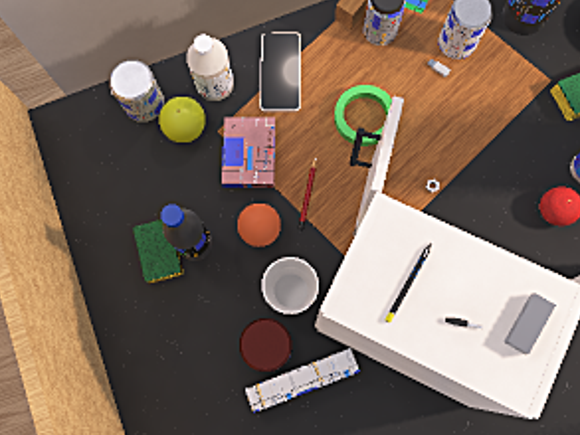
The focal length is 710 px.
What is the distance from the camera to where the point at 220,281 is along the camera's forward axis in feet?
3.938

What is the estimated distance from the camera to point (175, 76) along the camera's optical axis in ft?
4.203

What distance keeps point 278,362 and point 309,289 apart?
5.09 inches

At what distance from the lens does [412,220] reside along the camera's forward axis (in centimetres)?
89.5

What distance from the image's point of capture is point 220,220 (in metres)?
1.223

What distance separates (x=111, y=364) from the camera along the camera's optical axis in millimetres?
1173

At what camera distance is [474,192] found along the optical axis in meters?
1.228

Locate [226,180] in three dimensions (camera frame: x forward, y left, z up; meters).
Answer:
(1.208, 0.109, 0.063)

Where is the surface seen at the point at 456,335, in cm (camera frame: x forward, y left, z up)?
(86.5, -19.6, -14.0)

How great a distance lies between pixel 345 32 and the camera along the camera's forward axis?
4.242 feet

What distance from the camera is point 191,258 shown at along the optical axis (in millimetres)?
1178

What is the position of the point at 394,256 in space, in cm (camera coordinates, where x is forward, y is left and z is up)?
(88.6, -12.8, -4.7)

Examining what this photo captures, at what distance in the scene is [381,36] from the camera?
1246 millimetres

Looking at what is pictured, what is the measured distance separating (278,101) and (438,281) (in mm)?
514
